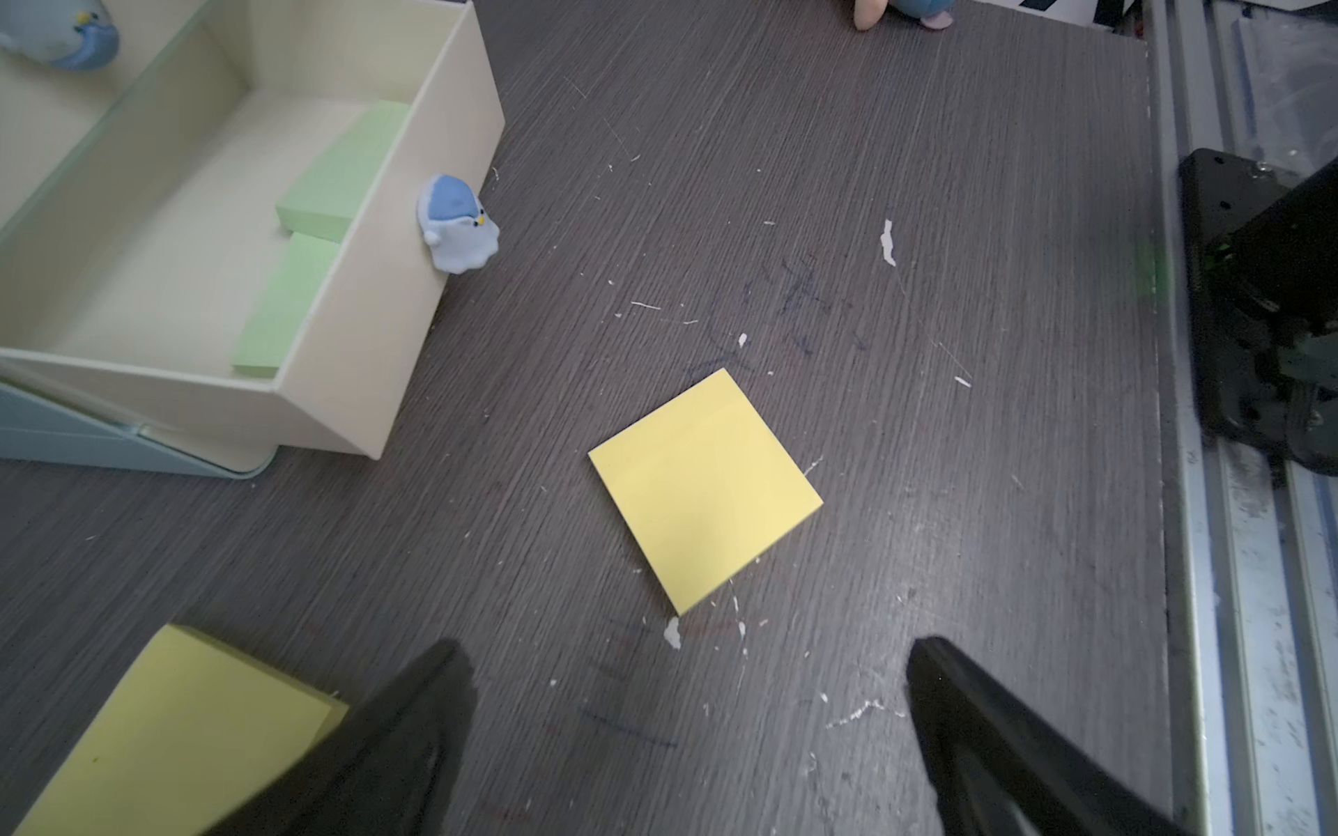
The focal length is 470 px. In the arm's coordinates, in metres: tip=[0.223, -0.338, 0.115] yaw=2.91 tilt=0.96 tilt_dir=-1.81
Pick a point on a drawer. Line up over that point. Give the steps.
Drawer: at (141, 248)
Going straight down, the gripper lands at: (676, 668)
Error right in the image ~ -0.233 m
Error up in the image ~ 0.152 m
Image right, in the arm's axes = (cos(yaw), sin(yaw)) = (cos(2.91), sin(2.91)) = (-0.973, 0.230)
Image up, in the arm's axes = (-sin(yaw), cos(yaw)) = (-0.230, -0.973)
Move = error right * image right + error up * image up = -0.233 * (-0.973, 0.230) + 0.152 * (-0.230, -0.973) = (0.192, -0.201) m
New position = tip + move = (0.223, -0.338) + (0.192, -0.201) = (0.415, -0.539) m
Length of the move = sqrt(0.192**2 + (-0.201)**2) = 0.278 m
Lined up before moving (within 0.02 m)? 0.278 >= 0.02, so no
